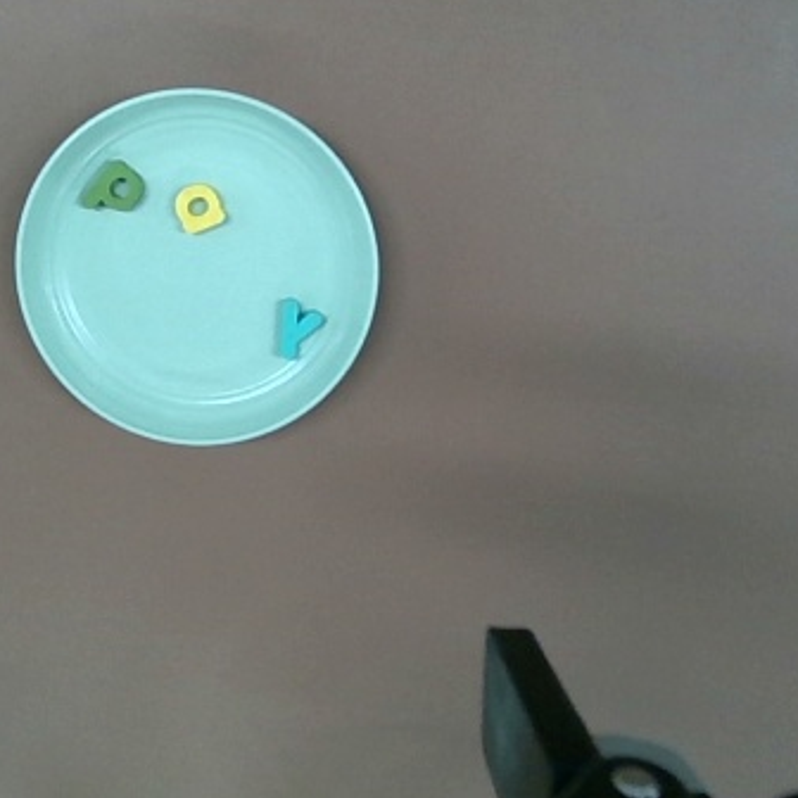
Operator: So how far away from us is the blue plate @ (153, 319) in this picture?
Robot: 21.0 in.
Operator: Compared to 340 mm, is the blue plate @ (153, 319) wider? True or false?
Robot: False.
